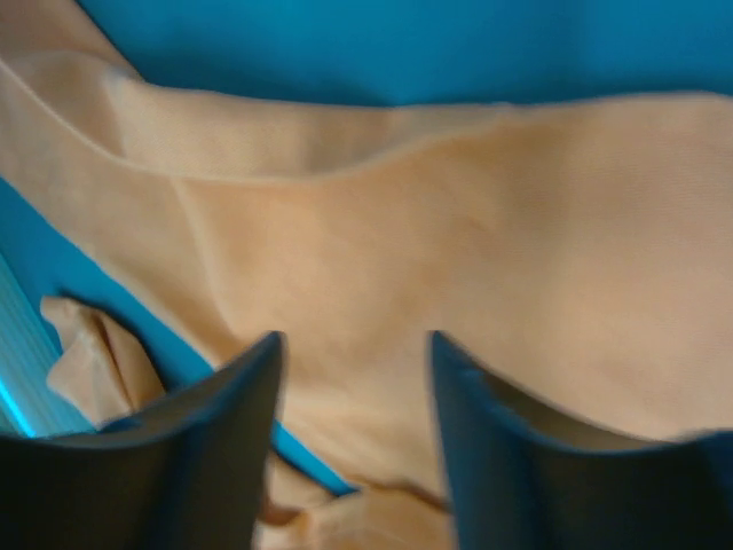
Question: How far off is the surface at column 162, row 334 from whoever took this picture? Use centimeters. Number only.
Answer: 33.8

Question: How far off is the surface at column 309, row 392 from whoever took this picture? Use centimeters. Number only.
Answer: 27.1

Question: How far off is the surface at column 324, row 330 from whoever took this picture? Use centimeters. Number only.
Answer: 25.0

